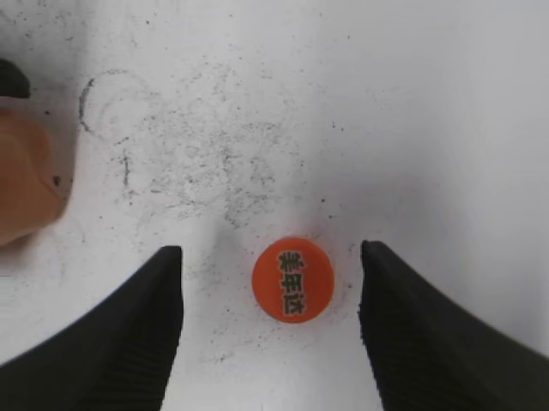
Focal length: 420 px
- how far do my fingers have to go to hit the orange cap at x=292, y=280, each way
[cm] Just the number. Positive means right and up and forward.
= (1, -1, 2)
